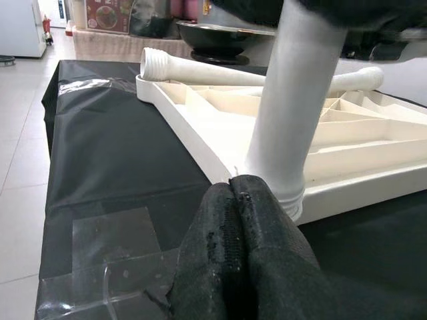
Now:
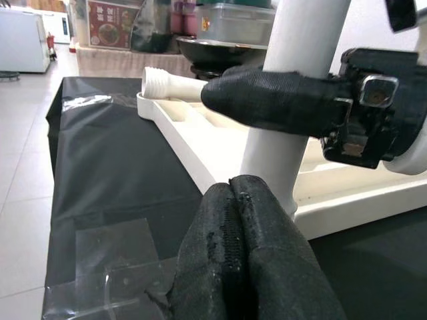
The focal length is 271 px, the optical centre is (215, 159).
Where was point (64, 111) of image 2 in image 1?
[60, 94]
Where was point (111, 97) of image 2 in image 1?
[110, 81]
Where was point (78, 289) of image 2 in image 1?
[75, 282]
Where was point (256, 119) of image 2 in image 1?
moved
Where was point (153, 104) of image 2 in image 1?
[153, 86]
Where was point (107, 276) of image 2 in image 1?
[106, 268]
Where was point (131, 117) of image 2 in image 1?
[130, 102]
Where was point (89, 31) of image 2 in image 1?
[86, 13]
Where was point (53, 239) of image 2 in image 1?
[48, 228]
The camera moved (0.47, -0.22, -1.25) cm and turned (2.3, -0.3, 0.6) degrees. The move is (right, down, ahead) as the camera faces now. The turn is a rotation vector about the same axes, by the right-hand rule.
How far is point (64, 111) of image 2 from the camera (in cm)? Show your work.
Match in image 1: (60, 94)
Lens distortion: small
Corrected for the turn = (60, 94) rotated by (-2.3, 0.3, -0.6) degrees = (63, 107)
Shift in y = 107 - 111 = -4 px, too small to triangulate
Depth by eye ≈ 38.6 cm
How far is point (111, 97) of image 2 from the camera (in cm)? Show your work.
Match in image 1: (110, 81)
Lens distortion: small
Corrected for the turn = (110, 81) rotated by (-2.3, 0.3, -0.6) degrees = (112, 94)
Shift in y = 94 - 97 = -3 px, too small to triangulate
Depth by eye ≈ 43.2 cm
